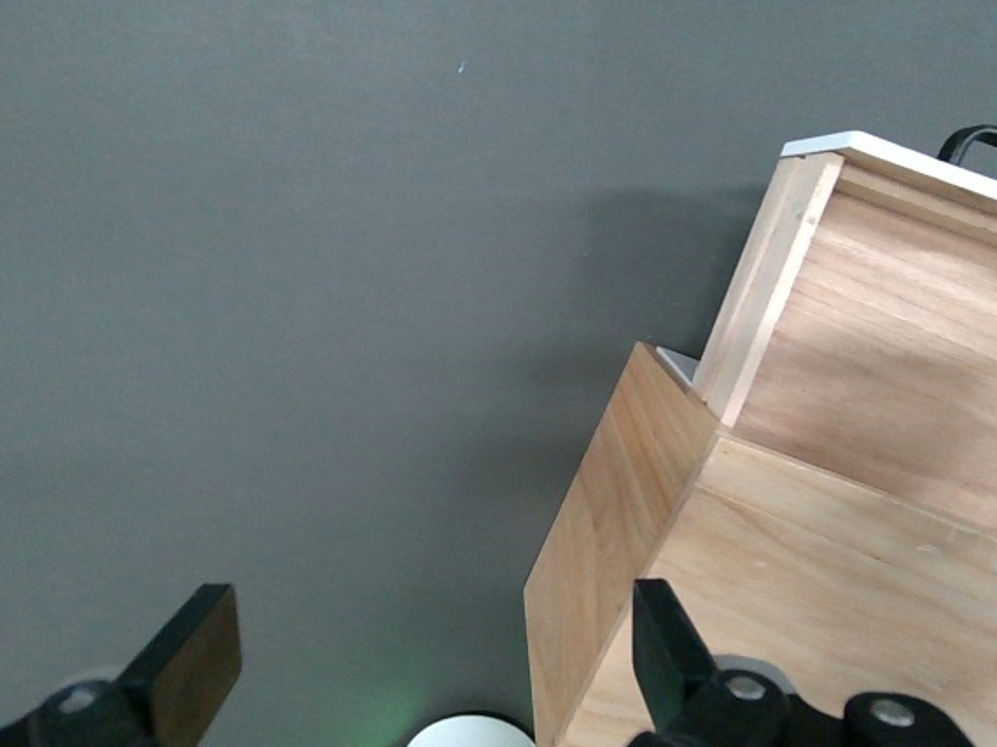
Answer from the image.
What planar nudge makes the fingers point straight at the black bar handle?
Answer:
Right 29.2 cm, up 17.4 cm.
how far forward must the claw go to be level with the black bar handle
Answer:
22.7 cm.
